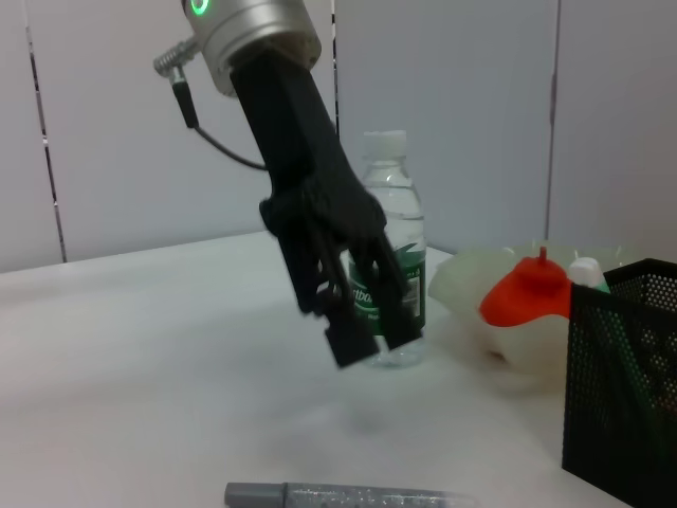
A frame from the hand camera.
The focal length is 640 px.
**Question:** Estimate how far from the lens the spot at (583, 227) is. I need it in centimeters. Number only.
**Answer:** 62.4

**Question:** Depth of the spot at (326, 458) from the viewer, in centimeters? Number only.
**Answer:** 38.0

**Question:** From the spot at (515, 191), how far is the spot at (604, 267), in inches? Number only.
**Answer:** 6.0

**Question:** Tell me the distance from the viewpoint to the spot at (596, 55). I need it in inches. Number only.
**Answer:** 22.9

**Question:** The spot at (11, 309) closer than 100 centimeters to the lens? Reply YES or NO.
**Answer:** YES.

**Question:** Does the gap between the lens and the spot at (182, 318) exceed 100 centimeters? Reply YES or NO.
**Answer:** NO.

